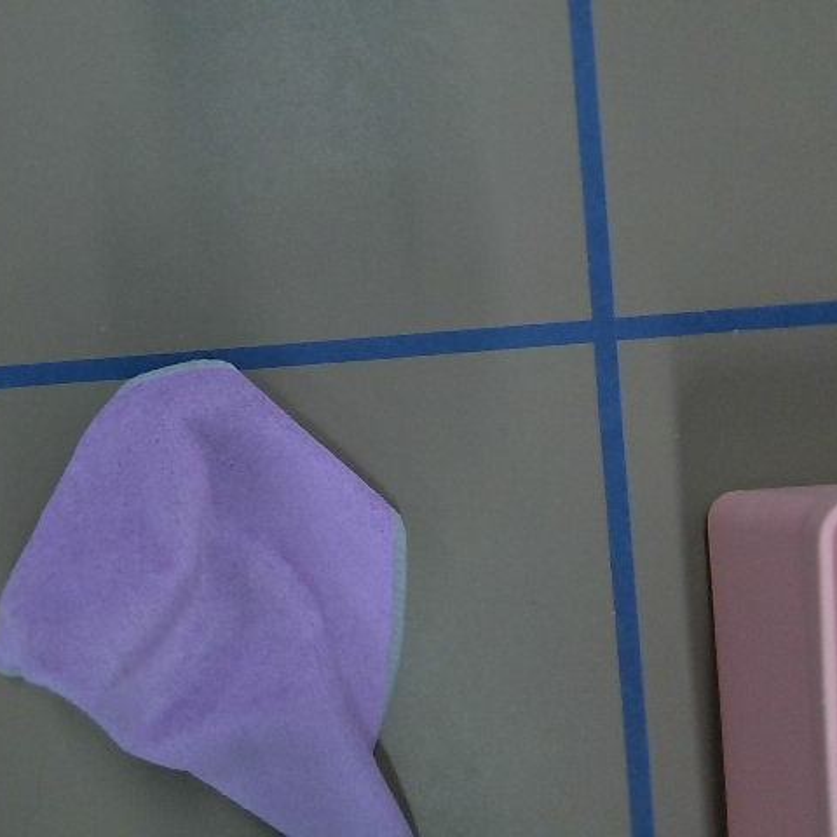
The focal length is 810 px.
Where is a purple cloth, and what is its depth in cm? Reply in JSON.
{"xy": [203, 592], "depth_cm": 34.6}
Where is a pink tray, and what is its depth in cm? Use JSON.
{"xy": [789, 548], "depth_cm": 27.9}
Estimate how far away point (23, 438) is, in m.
0.366
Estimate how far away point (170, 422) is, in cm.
34.1
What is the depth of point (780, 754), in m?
0.294
